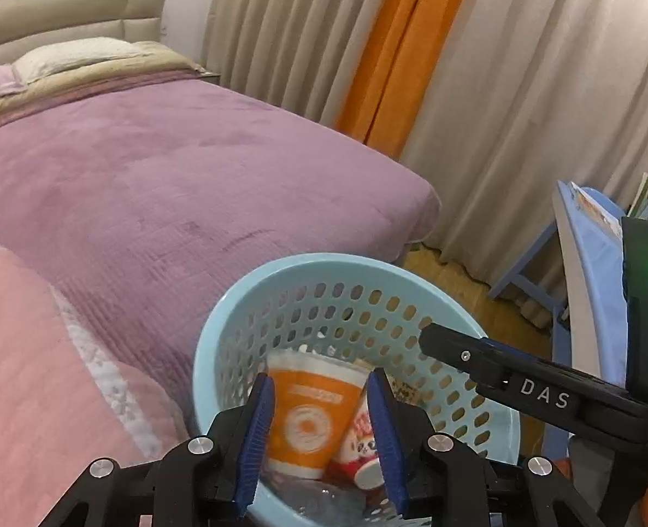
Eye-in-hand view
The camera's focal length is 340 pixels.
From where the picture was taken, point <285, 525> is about fourteen centimetres away.
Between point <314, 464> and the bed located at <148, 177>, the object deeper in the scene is the bed located at <148, 177>.
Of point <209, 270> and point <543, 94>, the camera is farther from point <543, 94>.
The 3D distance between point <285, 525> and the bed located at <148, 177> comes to seventy-two centimetres.
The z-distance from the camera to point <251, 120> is one hundred eleven centimetres.
